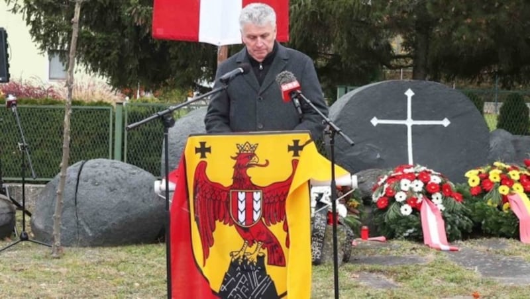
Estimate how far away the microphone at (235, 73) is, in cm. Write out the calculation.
Edge pixels: (219, 81), (250, 65)
True size parallel to the image plane ≈ 17.9 cm
Size in pixels = √((250 - 219)² + (81 - 65)²) = 35 px
Focal length ≈ 1740 px
Depth = focal length · true size / size in pixels = 1740 · 17.9 / 35 = 889.9 cm
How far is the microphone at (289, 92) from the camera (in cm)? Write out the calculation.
Edge pixels: (284, 70), (299, 114)
True size parallel to the image plane ≈ 23.6 cm
Size in pixels = √((299 - 284)² + (114 - 70)²) = 46 px
Depth = focal length · true size / size in pixels = 1740 · 23.6 / 46 = 892.7 cm
